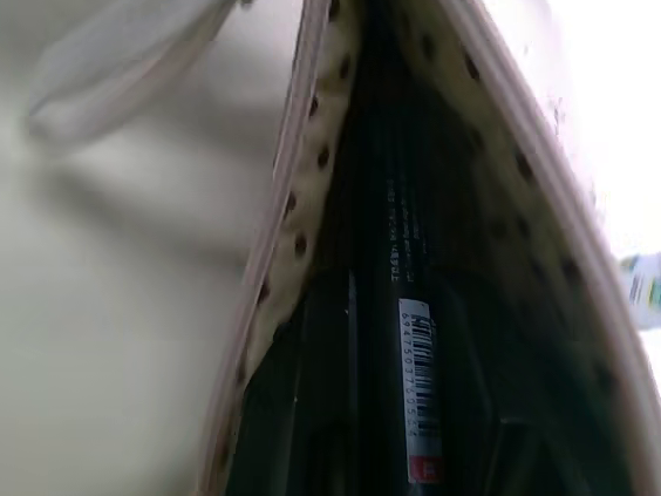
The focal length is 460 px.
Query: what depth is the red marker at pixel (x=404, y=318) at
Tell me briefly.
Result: Somewhere near 0.075 metres.
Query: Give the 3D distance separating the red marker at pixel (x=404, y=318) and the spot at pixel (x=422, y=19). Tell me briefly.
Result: Approximately 0.046 metres.
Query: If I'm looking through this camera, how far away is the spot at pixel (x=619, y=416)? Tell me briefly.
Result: The spot at pixel (x=619, y=416) sits about 0.059 metres away.
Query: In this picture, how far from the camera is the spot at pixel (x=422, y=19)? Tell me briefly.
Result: Approximately 0.067 metres.
